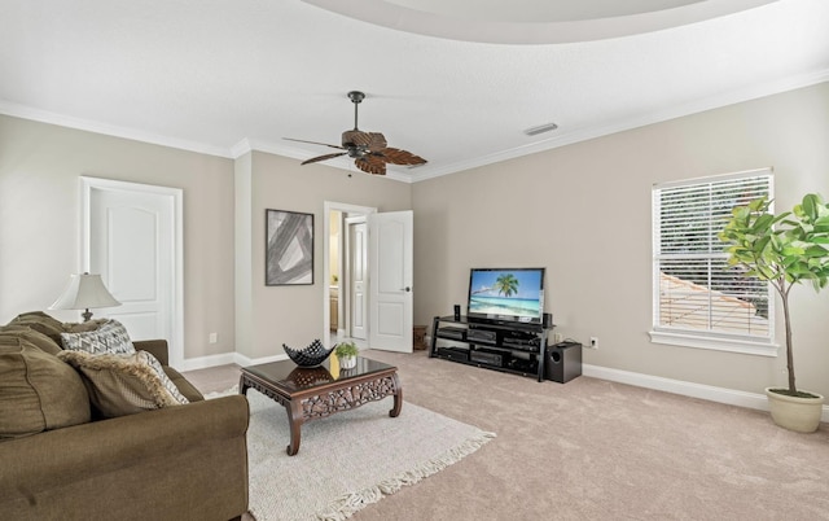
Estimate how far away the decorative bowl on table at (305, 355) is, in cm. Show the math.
Opposite edges: (284, 351), (335, 344)
Physical size ≈ 38.8 cm
Apparent size = √((335 - 284)² + (351 - 344)²) = 51 px
Focal length ≈ 400 px
Depth = focal length × physical size / apparent size = 400 × 38.8 / 51 = 304.3 cm
